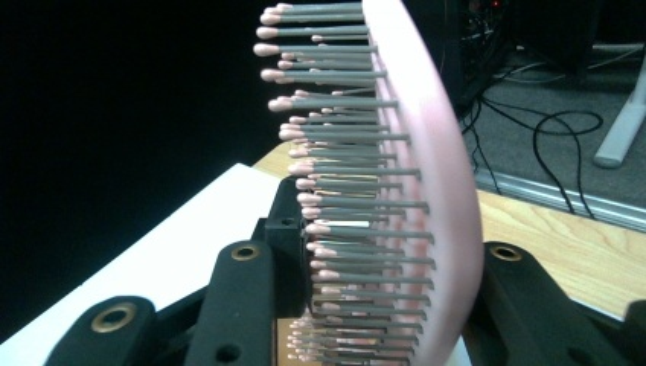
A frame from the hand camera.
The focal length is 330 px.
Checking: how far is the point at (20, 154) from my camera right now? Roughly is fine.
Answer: 0.84 m.
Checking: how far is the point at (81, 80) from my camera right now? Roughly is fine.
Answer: 0.85 m.
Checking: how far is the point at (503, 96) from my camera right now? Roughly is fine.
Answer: 1.51 m.
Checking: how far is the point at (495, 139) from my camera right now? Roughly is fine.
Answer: 1.31 m.
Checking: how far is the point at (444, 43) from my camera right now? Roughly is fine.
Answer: 1.29 m.
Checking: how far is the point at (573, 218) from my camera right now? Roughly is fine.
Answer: 0.29 m.
